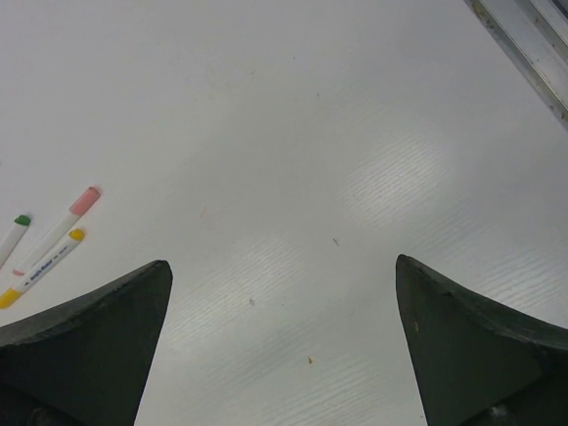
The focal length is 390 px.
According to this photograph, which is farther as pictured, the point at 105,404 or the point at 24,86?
the point at 24,86

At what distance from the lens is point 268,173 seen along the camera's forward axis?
344 millimetres

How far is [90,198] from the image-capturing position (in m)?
0.380

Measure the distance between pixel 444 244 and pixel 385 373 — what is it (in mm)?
114

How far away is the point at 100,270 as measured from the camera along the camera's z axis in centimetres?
38.0

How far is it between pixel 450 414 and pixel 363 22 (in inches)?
12.57

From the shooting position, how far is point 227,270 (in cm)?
34.8

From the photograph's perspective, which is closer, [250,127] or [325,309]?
[325,309]

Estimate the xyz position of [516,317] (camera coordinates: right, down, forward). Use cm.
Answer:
(5.3, 2.4, 8.6)

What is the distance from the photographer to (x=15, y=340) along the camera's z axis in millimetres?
76

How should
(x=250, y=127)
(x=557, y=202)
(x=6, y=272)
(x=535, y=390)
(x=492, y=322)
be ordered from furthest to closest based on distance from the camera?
1. (x=6, y=272)
2. (x=250, y=127)
3. (x=557, y=202)
4. (x=492, y=322)
5. (x=535, y=390)

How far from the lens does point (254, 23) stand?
35.5cm

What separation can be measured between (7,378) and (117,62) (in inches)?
15.13

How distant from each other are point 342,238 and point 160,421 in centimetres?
23.7

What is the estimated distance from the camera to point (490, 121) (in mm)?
301

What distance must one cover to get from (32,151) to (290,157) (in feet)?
0.901

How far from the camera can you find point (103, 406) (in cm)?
9.8

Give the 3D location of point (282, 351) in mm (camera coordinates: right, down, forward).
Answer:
(-2, 119, 332)

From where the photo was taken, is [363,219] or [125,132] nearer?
[363,219]

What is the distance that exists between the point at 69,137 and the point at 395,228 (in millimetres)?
330

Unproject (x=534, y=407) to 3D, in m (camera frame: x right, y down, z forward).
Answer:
(0.041, 0.032, 0.062)

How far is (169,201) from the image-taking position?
36.5 centimetres

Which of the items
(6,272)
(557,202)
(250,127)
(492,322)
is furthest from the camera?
(6,272)
